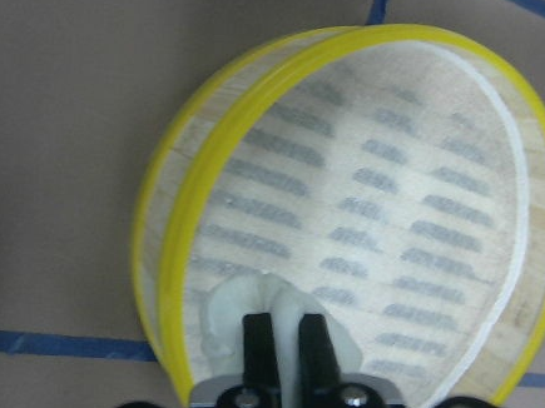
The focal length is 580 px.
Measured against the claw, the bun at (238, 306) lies left.
